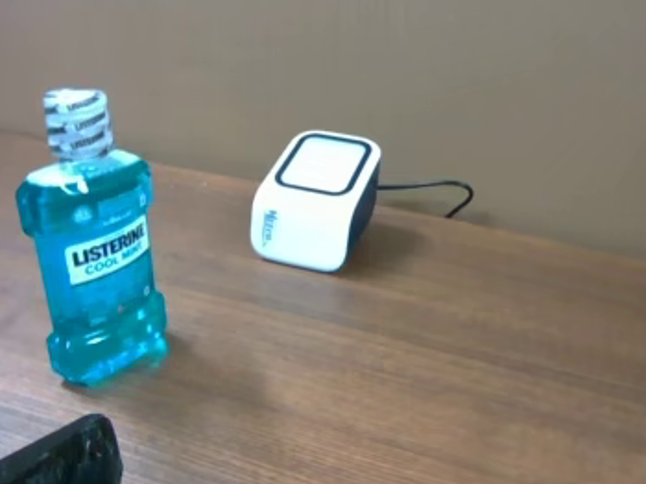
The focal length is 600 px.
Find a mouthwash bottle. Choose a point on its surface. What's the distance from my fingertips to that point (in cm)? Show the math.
Where the fingertips would meet: at (406, 445), depth ≈ 9.5 cm
Mouthwash bottle: at (83, 198), depth ≈ 32.4 cm
Forward = object depth − fingertip depth = 32.4 − 9.5 = 22.9 cm
Right of the fingertips ≈ -17.6 cm
Down from the fingertips ≈ -4.9 cm
Straight-line distance = √(forward² + right² + down²) = √(22.9² + (-17.6)² + (-4.9)²) = 29.3 cm
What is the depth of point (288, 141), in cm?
68.9
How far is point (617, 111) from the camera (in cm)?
58.6
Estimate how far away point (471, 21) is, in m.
0.588
